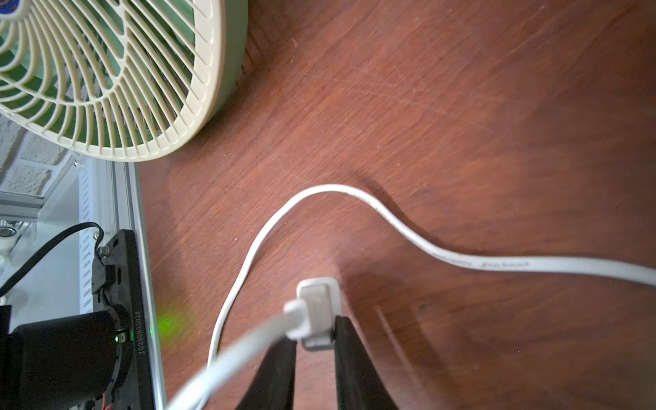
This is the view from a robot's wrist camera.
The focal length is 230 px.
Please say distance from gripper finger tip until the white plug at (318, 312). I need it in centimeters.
1.7 cm

